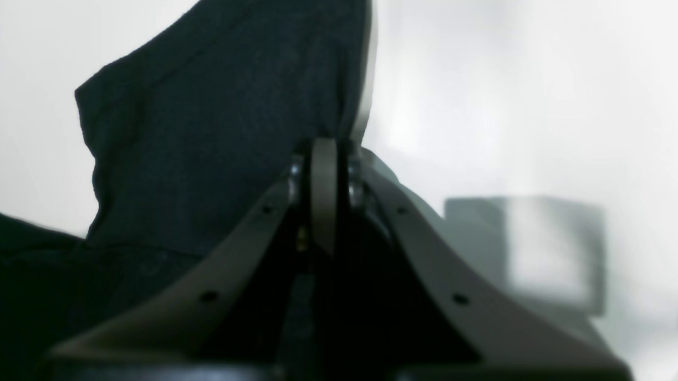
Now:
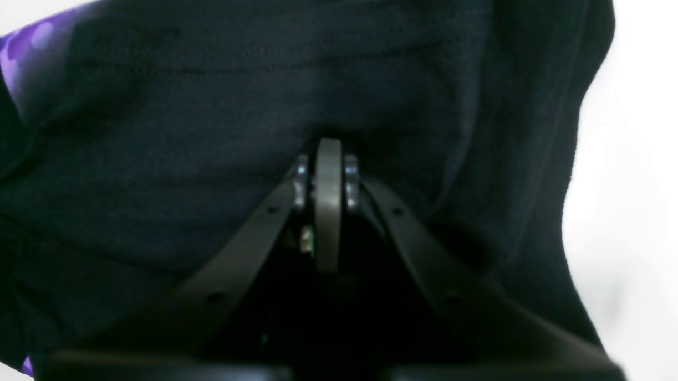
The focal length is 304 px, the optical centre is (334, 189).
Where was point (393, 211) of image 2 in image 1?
on the gripper
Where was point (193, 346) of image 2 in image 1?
on the gripper
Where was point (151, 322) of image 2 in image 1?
on the gripper
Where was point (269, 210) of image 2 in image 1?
on the gripper
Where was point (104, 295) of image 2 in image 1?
out of view
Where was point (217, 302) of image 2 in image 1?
on the gripper
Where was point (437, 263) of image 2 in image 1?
on the gripper
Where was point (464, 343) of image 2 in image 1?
on the gripper
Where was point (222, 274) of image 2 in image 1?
on the gripper
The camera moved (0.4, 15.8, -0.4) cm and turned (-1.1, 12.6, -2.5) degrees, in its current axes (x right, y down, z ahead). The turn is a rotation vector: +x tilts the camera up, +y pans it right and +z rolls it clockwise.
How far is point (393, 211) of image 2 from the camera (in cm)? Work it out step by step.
Match in image 1: it moves with the camera, so can't triangulate
Depth ≈ 8.7 cm
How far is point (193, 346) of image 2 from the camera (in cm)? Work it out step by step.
Match in image 1: it moves with the camera, so can't triangulate
Depth ≈ 4.6 cm
